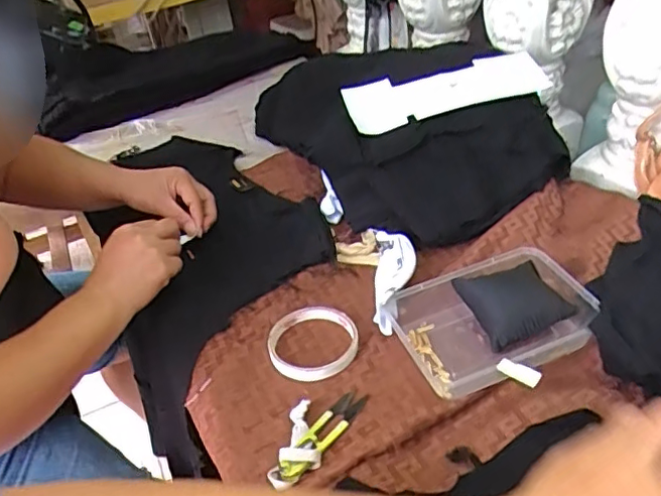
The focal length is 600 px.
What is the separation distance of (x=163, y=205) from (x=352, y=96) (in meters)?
0.256

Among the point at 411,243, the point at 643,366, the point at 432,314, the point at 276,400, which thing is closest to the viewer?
the point at 643,366

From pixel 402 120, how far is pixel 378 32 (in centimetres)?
44.8

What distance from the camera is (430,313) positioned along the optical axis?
59.3 cm

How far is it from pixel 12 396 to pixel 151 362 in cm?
31.3

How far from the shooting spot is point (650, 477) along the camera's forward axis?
353 millimetres

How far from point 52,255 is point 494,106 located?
55.22 inches

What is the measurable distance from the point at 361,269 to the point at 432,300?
0.315 feet

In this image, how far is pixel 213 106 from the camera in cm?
106.5

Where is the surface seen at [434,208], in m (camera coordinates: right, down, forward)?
(0.117, -0.045, 0.669)

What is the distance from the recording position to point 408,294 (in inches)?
22.86

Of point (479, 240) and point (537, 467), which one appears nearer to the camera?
point (537, 467)

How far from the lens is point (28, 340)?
0.516 m

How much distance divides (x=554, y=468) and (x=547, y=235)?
13.01 inches

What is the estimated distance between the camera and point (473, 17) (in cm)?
99.5

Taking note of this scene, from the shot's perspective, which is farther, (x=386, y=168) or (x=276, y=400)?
(x=386, y=168)

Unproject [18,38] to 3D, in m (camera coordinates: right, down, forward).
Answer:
(-0.266, -0.178, 0.510)

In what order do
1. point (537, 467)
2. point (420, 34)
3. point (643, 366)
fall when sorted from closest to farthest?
point (537, 467), point (643, 366), point (420, 34)

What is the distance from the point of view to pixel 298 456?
46.7cm

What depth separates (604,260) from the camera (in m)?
0.609

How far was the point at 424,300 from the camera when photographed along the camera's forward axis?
23.40 inches

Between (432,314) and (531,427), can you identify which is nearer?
(531,427)

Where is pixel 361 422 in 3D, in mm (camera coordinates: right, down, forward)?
(26, 146, 499)
